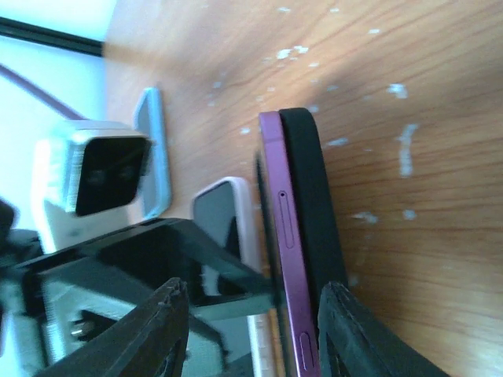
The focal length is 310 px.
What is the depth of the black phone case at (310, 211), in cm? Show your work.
True span: about 1.1 cm
Edges: (297, 214), (331, 208)
Apparent span = sqrt((331 - 297)^2 + (214 - 208)^2) = 35 px
Distance from the camera = focal length * true span / apparent span = 310 * 1.1 / 35 = 9.7 cm
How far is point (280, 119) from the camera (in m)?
0.11
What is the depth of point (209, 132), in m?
0.26
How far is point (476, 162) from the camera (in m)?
0.10
